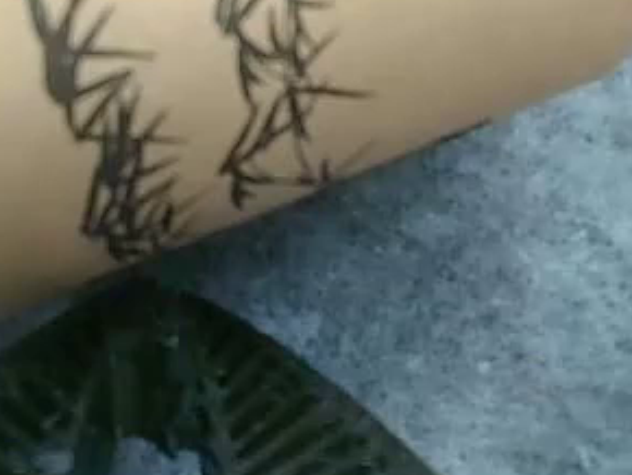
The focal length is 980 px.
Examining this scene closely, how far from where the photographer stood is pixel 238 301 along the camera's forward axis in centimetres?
13.8

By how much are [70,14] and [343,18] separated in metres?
0.02

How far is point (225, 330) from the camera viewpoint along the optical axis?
11.7 cm

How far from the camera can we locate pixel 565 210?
0.458 ft

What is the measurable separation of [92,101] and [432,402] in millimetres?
76

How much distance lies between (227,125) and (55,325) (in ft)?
0.14

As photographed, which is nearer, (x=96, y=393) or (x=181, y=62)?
(x=181, y=62)

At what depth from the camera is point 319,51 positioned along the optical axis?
83 mm

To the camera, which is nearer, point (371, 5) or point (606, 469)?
point (371, 5)

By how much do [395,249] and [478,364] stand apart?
1.9 centimetres

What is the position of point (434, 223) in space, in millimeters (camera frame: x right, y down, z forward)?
(16, -2, 139)

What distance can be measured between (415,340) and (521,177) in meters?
0.03

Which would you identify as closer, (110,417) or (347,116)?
(347,116)

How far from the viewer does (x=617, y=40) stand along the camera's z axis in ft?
0.32

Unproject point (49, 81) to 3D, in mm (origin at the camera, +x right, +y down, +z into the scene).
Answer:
(-21, -12, 76)

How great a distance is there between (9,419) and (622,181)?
0.09 m

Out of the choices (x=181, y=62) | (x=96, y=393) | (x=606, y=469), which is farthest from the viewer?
(x=606, y=469)

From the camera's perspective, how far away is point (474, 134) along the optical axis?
0.458ft

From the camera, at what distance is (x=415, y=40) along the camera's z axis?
0.09m

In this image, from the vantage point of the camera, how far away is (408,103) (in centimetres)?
9.1

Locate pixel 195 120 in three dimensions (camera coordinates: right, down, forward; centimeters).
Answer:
(-1.0, -1.0, 8.2)

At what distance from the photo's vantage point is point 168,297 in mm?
123

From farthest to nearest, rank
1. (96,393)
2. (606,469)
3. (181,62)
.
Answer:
(606,469)
(96,393)
(181,62)
